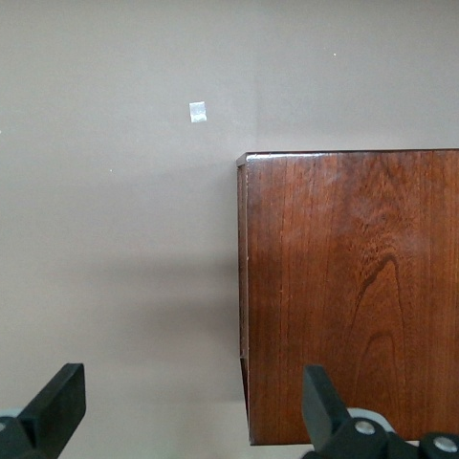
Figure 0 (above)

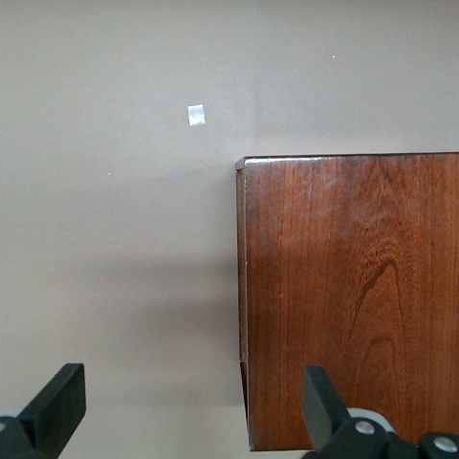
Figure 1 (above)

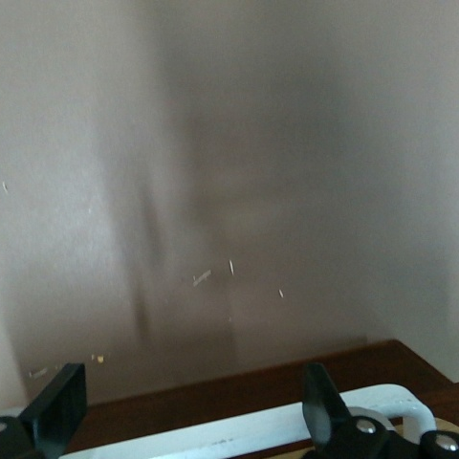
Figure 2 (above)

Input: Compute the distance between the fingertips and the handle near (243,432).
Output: 33 millimetres
